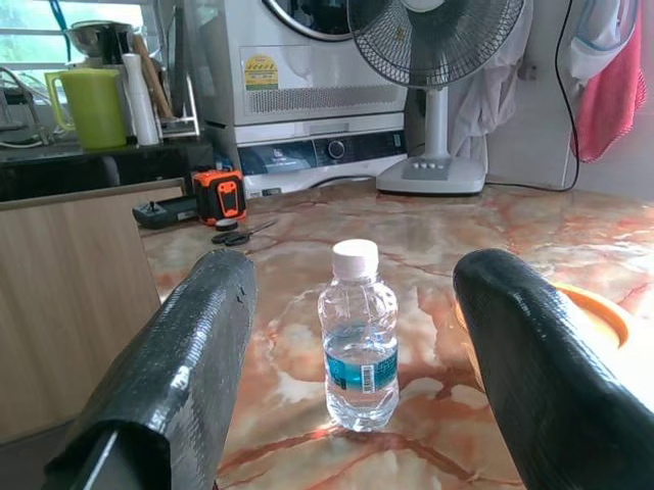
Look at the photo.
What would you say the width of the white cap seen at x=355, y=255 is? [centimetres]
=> roughly 2.8 centimetres
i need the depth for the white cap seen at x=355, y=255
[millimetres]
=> I'd say 250 millimetres.
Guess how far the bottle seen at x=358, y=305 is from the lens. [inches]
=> Around 10.2 inches.
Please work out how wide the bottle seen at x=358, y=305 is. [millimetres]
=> Looks like 47 millimetres.
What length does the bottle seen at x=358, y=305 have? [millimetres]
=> Around 132 millimetres long.
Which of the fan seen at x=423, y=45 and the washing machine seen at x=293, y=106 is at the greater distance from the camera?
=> It's the washing machine.
